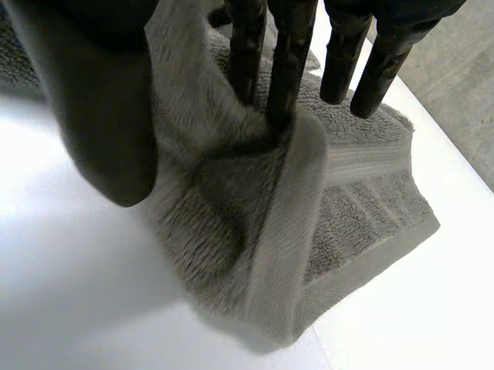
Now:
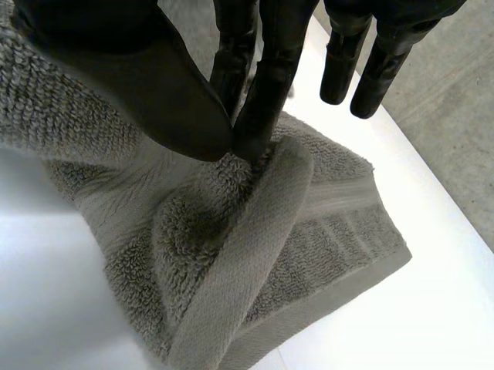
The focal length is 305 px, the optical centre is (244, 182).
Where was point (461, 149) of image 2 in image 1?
[490, 122]
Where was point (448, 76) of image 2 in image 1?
[475, 44]
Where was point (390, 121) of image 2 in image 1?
[410, 96]
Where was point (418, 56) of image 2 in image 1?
[442, 25]
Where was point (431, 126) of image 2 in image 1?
[456, 100]
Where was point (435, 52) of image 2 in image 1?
[461, 18]
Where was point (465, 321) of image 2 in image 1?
out of view
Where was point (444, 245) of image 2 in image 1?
[476, 223]
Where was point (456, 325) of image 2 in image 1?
out of view
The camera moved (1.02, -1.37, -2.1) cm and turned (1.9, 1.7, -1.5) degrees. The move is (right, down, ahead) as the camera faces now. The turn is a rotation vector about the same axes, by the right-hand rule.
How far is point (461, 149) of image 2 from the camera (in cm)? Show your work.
Same point in image 1: (490, 122)
Lens distortion: small
Without the rotation = (490, 122) rotated by (-1.9, -1.7, 1.5) degrees = (475, 140)
Shift in x = 475 - 461 = 14 px
Pixels from centre = 475 - 244 = 231 px
Depth = (focal length * move right - pixels from centre * move ahead) / shift = (305 * 1.02 - 231 * (-2.1)) / 14 = (311.1 - (-485.1)) / 14 = 796.2 / 14 = 56.9 cm
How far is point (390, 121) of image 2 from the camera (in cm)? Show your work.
Same point in image 1: (410, 96)
Lens distortion: small
Without the rotation = (410, 96) rotated by (-1.9, -1.7, 1.5) degrees = (399, 112)
Shift in x = 399 - 390 = 9 px, too small to triangulate
Estimated depth: about 62.9 cm
